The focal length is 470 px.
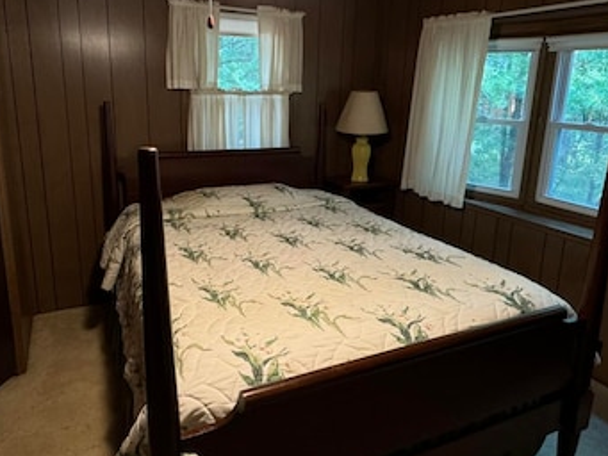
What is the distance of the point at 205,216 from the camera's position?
2748mm

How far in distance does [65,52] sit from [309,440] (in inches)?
102

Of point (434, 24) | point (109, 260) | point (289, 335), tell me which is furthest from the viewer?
point (434, 24)

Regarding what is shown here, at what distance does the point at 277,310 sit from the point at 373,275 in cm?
51

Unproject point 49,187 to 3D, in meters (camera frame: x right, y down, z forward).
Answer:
(-1.59, -0.26, 2.87)

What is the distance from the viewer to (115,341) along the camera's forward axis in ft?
8.26

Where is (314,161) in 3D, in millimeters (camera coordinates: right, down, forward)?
(73, -518, 3552)

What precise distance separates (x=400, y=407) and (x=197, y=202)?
185cm

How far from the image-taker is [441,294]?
5.88 feet

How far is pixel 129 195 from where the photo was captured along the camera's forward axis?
2.99m

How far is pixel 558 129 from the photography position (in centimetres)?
274

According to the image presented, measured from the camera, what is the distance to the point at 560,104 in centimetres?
273

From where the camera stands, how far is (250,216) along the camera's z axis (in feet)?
9.22

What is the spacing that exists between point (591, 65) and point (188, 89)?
2382 millimetres

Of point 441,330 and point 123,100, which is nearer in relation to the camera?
point 441,330

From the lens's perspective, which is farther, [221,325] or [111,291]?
[111,291]

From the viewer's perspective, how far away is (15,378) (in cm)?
237

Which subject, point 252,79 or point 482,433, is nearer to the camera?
point 482,433

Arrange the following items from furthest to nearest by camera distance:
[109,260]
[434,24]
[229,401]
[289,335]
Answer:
[434,24] > [109,260] > [289,335] > [229,401]

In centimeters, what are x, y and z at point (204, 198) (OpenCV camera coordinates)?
(-62, -19, 288)

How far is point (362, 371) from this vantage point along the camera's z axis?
1249mm

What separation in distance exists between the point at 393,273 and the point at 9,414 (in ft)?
5.91

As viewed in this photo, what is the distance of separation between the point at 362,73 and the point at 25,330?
2.93 metres
